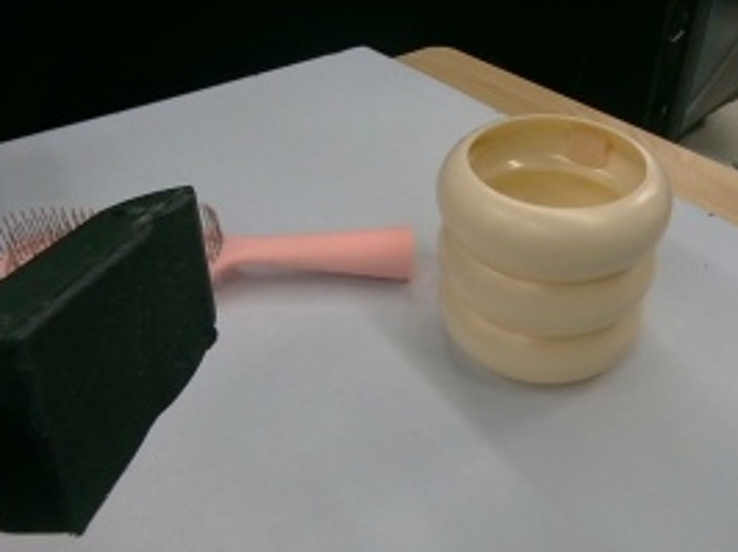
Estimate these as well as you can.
Tell me if the cup near (553, 184) is wider than 12 cm.
no
How far into the scene is the cup near (553, 184), counting from the camera? Tell me briefly.
The z-distance from the camera to the cup near (553, 184) is 31.6 cm.
camera to the pink hairbrush near (373, 253) distance pls
Tell me briefly.
From the lens, the pink hairbrush near (373, 253) is about 32.7 cm away.
